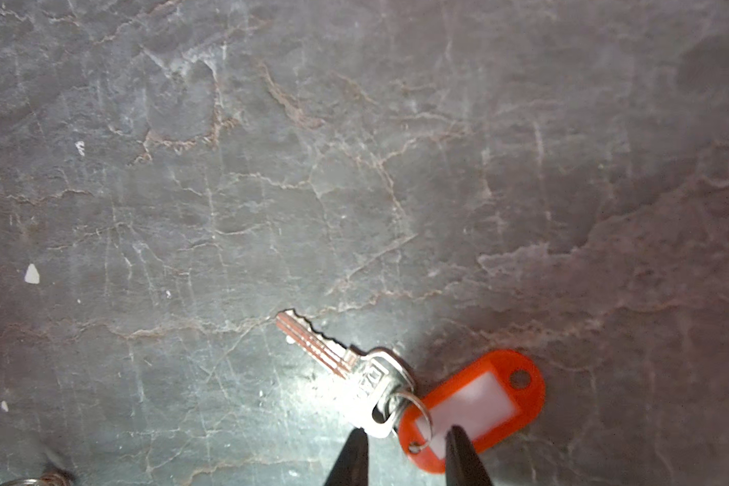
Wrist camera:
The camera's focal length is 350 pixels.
Query: Q: in the gripper frame, how should the end effector translate to align with the red key @ (337, 367)? Reply in plain English.
Result: Needs 21 millimeters to the left and 0 millimeters up to point at the red key @ (337, 367).
Query: Determine the axial distance between the fingertips and the red key @ (337, 367). Tell me briefly.
Result: 28 millimeters forward.
